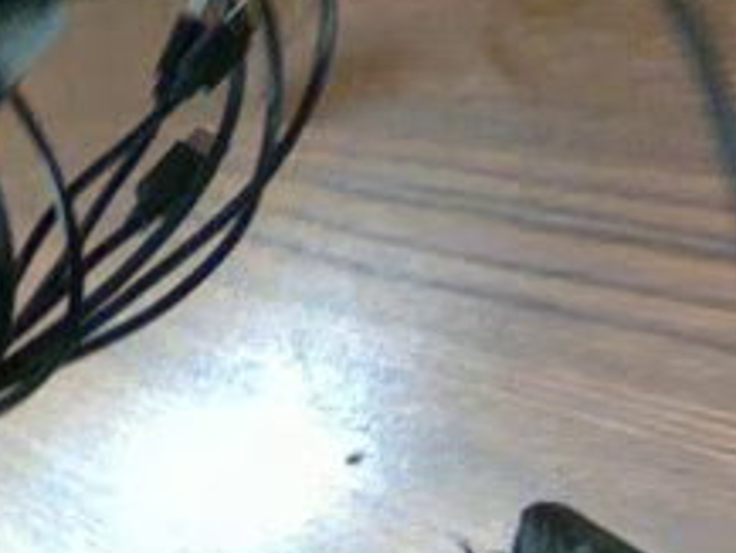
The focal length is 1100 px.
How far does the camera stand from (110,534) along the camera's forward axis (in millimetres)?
431

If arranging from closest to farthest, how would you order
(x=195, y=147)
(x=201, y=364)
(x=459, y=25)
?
(x=459, y=25) < (x=195, y=147) < (x=201, y=364)

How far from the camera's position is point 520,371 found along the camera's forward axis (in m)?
0.288

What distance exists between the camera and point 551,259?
274 mm

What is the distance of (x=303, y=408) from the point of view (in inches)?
13.48

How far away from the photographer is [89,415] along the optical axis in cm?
42.2

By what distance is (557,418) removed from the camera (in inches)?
11.23

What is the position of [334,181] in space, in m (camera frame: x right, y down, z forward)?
(-0.010, -0.026, 0.312)

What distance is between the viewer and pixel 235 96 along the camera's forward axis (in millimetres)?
326

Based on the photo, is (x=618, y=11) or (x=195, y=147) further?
(x=195, y=147)

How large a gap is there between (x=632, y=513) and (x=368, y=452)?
0.252ft

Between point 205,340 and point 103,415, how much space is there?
2.92 inches

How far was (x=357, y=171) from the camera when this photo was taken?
30.6 centimetres

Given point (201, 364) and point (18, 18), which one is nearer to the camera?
point (18, 18)

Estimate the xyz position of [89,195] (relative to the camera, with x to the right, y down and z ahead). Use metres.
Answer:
(-0.097, -0.028, 0.381)

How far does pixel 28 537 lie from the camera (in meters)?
0.476

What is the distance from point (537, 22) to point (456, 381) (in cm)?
9.5

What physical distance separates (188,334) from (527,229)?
0.137 metres

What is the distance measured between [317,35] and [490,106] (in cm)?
5.6

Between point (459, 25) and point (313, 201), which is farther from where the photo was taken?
point (313, 201)

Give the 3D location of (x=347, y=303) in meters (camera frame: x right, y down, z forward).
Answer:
(-0.007, 0.007, 0.319)

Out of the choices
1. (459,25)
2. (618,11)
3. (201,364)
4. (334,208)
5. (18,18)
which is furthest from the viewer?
(201,364)

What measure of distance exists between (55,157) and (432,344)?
168mm
